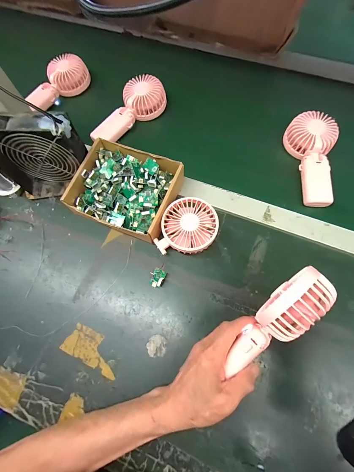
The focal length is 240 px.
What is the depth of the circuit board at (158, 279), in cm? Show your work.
Edge pixels: (158, 268), (158, 287)
Actual span ≈ 3.1 cm
Span in the image = 287 − 268 = 19 px
Depth = focal length × actual span ÷ span in the image = 240 × 3.1 ÷ 19 = 39.2 cm
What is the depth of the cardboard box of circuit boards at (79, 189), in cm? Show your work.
Edge pixels: (82, 162), (174, 200)
Actual span ≈ 17.5 cm
Span in the image = √((174 − 82)² + (200 − 162)²) = 100 px
Depth = focal length × actual span ÷ span in the image = 240 × 17.5 ÷ 100 = 42.0 cm
